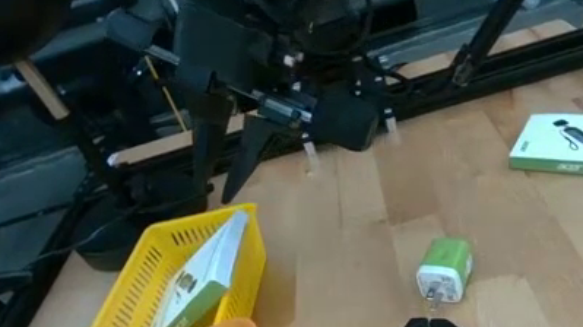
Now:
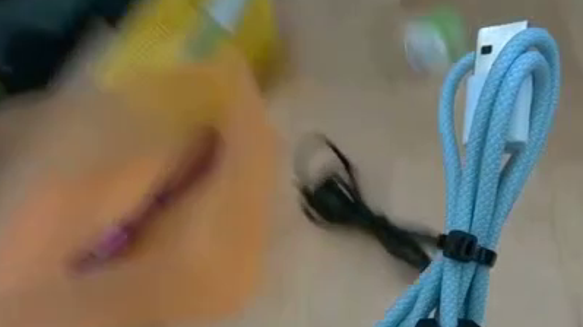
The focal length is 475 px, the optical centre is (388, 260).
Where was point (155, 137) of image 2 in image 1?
out of view
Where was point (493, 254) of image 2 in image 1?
moved
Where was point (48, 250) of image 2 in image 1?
out of view
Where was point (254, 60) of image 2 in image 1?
[253, 296]
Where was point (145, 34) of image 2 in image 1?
[132, 281]
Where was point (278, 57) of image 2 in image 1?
[275, 285]
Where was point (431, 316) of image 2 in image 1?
on the gripper
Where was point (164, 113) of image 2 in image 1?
out of view
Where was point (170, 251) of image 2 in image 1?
out of view
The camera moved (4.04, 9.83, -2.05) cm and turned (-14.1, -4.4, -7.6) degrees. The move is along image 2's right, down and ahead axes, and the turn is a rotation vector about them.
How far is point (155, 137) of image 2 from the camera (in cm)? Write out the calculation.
In image 1: out of view, so can't triangulate
Estimated depth ≈ 38.6 cm
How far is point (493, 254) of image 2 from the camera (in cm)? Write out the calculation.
In image 1: it moved, so can't triangulate
Estimated depth ≈ 10.5 cm
